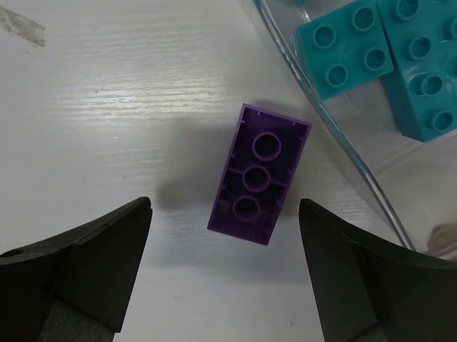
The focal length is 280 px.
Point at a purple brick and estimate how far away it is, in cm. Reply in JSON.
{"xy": [270, 139], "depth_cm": 12.9}
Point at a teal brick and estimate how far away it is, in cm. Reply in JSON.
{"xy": [341, 50], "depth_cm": 11.2}
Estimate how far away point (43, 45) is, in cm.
13.9
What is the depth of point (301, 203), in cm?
14.5
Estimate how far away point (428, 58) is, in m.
0.111
